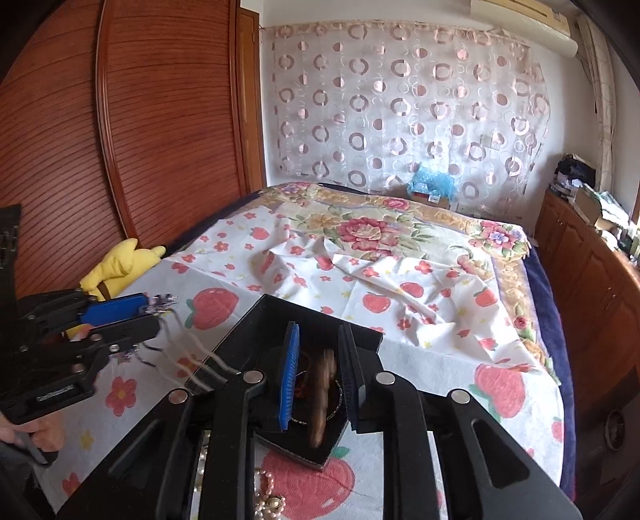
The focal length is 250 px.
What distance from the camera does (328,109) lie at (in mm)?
1680

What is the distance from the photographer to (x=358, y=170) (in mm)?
1905

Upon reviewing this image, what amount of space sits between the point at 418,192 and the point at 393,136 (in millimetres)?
476

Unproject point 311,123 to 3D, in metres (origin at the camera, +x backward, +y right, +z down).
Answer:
(-1.799, -0.060, -1.221)

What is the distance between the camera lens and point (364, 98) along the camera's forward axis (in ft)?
5.001

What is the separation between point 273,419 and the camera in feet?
0.208

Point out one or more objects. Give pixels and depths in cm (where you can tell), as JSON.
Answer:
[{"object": "dark bead bracelet", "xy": [322, 388]}, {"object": "comb", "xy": [161, 301], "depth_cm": 14.7}, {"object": "black box", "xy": [279, 303], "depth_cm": 24.3}]

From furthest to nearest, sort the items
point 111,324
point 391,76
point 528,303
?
point 391,76
point 528,303
point 111,324

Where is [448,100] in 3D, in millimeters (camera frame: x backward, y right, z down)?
(-1281, 930, -1218)

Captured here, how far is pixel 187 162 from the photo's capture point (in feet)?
2.896

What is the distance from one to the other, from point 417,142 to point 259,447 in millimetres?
1977

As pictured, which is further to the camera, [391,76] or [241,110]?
[391,76]

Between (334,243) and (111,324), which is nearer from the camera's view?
(111,324)

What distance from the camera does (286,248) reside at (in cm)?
87.3

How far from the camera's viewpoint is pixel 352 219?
111.8 centimetres

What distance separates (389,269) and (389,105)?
1435mm

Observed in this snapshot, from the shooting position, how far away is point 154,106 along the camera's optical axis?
0.618 metres

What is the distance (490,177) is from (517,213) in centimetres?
37.4
